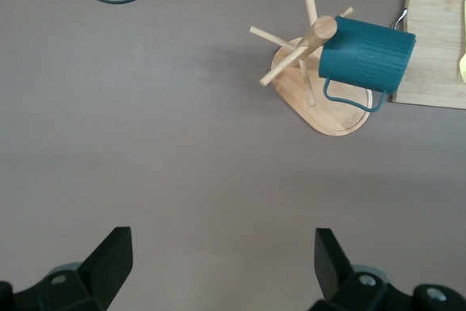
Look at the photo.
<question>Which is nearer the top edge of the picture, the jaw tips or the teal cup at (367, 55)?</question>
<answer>the teal cup at (367, 55)</answer>
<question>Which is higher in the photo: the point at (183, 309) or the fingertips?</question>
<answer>the fingertips</answer>
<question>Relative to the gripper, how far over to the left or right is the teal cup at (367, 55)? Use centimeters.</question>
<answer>right 15.4 centimeters</answer>
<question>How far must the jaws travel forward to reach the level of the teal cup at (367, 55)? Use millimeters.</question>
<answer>about 208 millimeters</answer>
